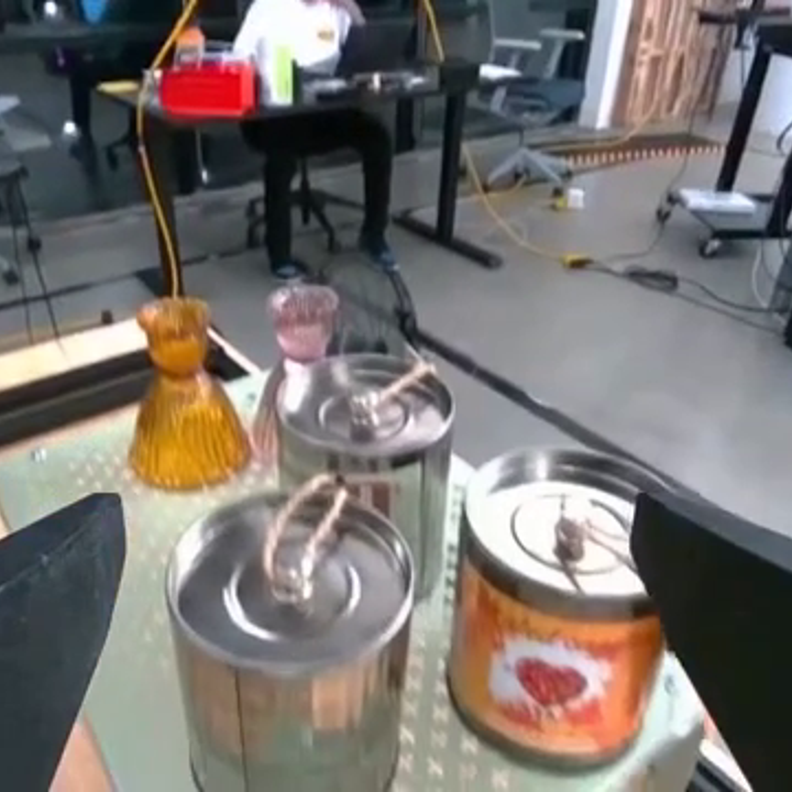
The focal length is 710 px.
In the gripper's forward direction, the gap from the tips to the orange-red label at 553,634 measures 8 centimetres.
From the hand's current position, the orange-red label at 553,634 is to the right.
Aiming the end effector at the orange-red label at 553,634 requires, in the camera image, a move down.
